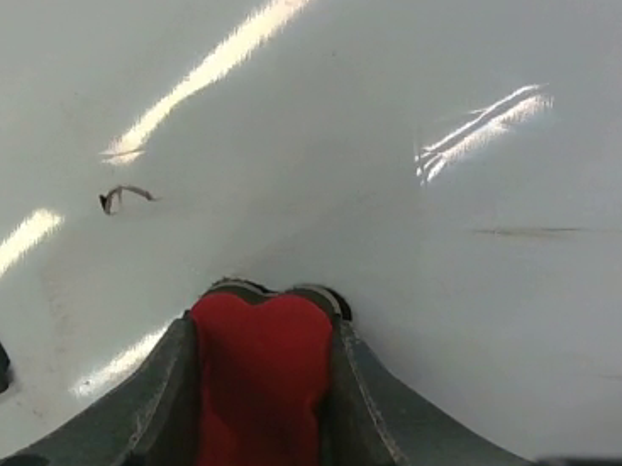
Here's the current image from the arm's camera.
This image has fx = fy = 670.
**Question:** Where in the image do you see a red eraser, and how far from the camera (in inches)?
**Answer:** (261, 431), 5.4 inches

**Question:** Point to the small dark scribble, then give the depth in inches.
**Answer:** (121, 188), 6.0 inches

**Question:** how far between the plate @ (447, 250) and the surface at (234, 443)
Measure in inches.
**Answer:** I'd need a view that shows the plate, and this one doesn't.

